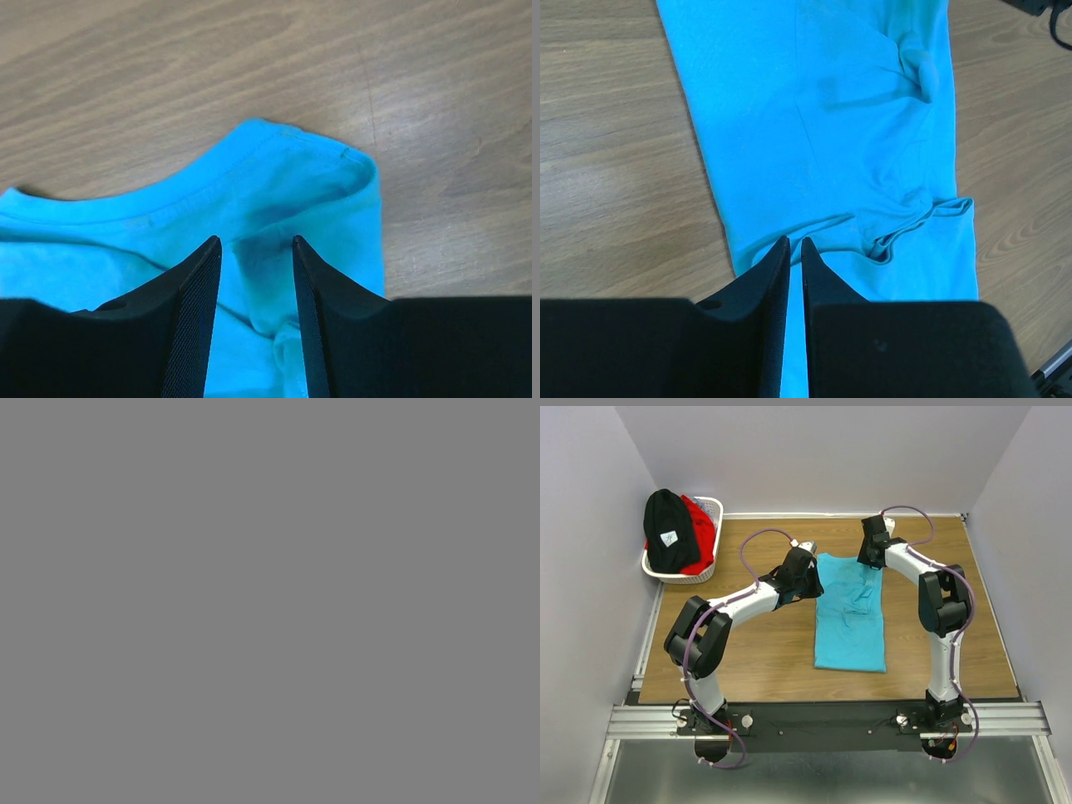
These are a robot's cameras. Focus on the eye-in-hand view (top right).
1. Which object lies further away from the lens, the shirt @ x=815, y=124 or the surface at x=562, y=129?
The shirt @ x=815, y=124
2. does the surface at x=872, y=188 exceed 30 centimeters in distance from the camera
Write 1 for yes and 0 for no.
0
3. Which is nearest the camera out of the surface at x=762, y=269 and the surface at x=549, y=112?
The surface at x=762, y=269
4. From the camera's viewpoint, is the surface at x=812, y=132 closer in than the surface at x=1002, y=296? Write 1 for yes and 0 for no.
1
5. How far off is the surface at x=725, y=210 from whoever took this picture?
20.8 centimeters
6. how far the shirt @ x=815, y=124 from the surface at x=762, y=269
15.1 centimeters
